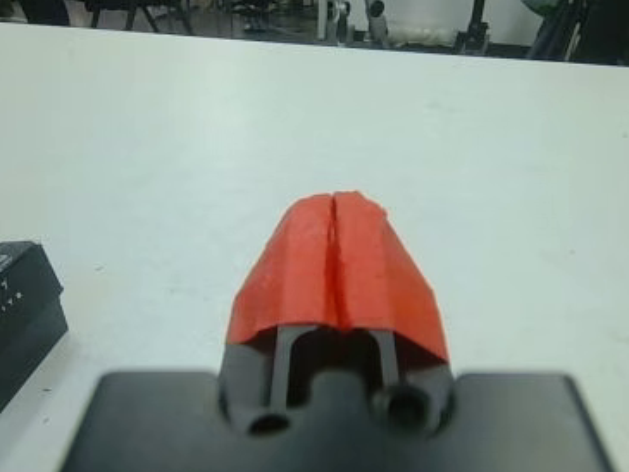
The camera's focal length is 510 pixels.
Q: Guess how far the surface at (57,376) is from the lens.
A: about 19.0 centimetres
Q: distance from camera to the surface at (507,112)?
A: about 43.0 centimetres
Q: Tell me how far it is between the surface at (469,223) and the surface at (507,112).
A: about 19.3 centimetres
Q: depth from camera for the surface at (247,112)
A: about 42.1 centimetres
